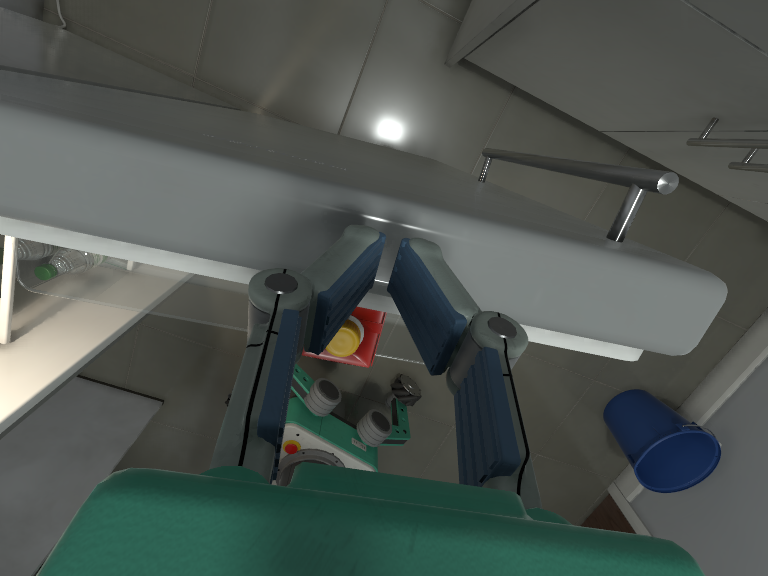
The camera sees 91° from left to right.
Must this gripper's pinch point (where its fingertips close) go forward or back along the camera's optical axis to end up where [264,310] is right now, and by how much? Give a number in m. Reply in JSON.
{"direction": "back", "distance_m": 0.040}

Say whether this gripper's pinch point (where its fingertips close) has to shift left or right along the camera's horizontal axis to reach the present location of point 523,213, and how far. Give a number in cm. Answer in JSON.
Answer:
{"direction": "right", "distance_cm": 9.3}

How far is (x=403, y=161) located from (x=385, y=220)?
0.37 m

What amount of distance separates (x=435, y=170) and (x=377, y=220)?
358 millimetres

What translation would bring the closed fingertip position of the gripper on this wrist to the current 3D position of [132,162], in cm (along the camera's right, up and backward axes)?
(-10.9, 4.9, -3.5)

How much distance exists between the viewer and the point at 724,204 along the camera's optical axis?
120.3 centimetres

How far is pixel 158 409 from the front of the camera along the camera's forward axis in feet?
4.51

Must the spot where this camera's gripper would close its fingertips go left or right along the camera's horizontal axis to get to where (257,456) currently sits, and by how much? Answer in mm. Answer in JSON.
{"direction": "left", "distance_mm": 22}

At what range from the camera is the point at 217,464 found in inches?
2.43

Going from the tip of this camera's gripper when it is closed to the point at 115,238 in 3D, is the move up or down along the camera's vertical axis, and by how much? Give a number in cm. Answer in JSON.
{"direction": "up", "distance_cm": 1.9}

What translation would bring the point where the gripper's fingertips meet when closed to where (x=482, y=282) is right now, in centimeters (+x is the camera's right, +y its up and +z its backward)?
(4.9, -0.2, -6.2)

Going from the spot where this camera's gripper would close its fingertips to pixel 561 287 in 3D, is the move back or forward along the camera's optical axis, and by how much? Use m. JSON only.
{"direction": "forward", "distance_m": 0.065}

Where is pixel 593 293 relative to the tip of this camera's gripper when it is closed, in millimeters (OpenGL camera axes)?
(107, -7, -67)

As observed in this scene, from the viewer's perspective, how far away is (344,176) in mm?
204

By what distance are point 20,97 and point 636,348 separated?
0.35 meters

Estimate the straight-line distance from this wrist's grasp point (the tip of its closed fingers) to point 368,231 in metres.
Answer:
0.02

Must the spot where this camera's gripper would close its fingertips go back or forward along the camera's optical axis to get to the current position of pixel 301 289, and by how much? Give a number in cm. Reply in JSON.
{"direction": "back", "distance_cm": 3.6}

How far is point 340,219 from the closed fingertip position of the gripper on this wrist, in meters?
0.06

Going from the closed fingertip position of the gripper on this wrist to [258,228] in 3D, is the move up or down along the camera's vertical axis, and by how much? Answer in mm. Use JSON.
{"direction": "up", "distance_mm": 23}

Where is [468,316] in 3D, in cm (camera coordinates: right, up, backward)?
(2.2, -0.8, -10.0)
